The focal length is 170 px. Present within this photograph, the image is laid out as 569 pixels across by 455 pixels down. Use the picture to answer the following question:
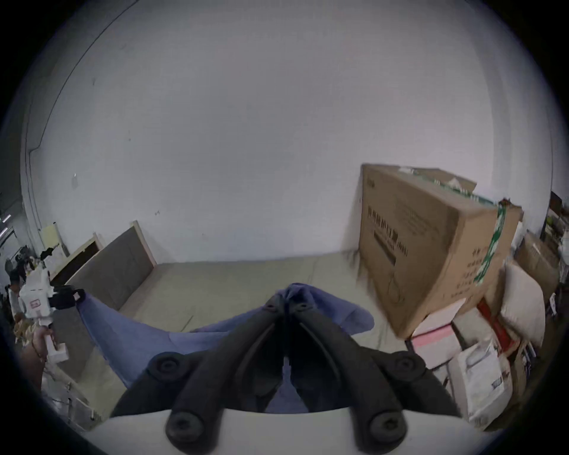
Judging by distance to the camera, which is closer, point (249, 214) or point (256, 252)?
point (249, 214)

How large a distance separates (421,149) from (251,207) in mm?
1015

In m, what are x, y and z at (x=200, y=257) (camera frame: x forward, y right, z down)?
(1.061, -0.578, 0.207)

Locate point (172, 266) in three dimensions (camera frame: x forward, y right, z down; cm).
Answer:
(104.8, -82.3, 28.5)

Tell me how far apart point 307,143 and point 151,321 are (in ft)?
3.933

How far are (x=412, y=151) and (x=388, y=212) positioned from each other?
18.36 inches

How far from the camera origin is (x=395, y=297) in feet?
1.671

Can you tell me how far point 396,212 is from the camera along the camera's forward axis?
50.8cm

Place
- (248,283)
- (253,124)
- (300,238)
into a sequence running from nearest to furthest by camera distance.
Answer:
(253,124) → (248,283) → (300,238)

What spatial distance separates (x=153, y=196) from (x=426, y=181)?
55.99 inches

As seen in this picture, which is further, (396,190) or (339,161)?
(339,161)

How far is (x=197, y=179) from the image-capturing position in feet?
2.713

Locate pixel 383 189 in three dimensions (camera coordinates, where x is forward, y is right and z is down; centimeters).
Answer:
(59.6, 40.0, -15.4)

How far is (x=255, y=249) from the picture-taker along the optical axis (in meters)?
1.009

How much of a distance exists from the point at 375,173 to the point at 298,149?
1.221ft

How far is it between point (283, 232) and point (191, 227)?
1.918 feet

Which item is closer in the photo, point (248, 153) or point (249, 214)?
point (248, 153)

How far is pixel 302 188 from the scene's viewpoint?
32.91 inches

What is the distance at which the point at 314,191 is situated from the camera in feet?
2.751

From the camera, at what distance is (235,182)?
832 mm

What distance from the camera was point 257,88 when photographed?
60.9 centimetres

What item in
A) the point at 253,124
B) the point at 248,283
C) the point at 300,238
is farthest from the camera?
the point at 300,238

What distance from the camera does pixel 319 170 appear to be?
78.9 cm
